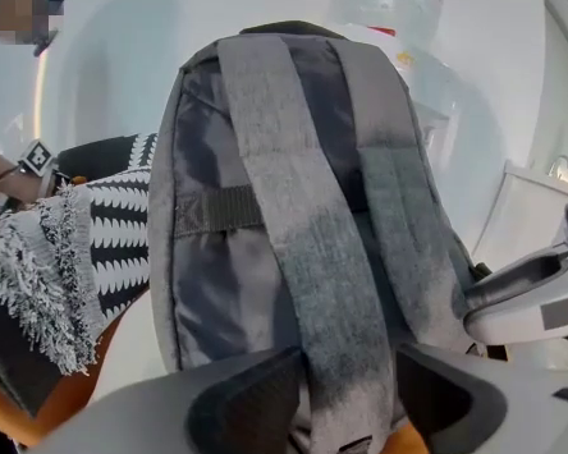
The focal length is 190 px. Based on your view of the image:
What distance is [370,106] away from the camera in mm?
161

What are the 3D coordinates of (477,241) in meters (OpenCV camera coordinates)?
(1.013, 0.043, 0.697)

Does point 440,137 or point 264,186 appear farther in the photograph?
point 440,137

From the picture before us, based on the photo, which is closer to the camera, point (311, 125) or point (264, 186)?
point (264, 186)

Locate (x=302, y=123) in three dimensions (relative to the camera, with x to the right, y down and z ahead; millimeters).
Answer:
(11, -79, 140)

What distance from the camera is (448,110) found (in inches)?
10.06

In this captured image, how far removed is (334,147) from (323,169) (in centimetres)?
2.7

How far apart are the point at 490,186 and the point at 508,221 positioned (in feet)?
0.670

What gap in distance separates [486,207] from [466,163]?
31.5 cm

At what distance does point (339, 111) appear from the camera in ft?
0.545

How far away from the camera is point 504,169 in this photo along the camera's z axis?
547 mm

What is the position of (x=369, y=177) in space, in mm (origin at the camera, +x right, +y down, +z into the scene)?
(69, -44, 150)

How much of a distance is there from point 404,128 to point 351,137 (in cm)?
6.2

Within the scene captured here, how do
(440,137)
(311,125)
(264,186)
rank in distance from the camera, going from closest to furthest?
(264,186) → (311,125) → (440,137)

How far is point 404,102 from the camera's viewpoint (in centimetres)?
16.1

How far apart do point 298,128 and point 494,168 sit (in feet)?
3.424

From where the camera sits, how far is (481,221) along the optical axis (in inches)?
25.76

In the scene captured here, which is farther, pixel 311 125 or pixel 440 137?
pixel 440 137

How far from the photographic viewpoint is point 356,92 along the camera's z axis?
0.163 meters

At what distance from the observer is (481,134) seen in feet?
1.656

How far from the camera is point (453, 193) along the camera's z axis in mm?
610

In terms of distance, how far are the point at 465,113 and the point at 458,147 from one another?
0.461ft

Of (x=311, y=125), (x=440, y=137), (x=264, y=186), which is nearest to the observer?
(x=264, y=186)
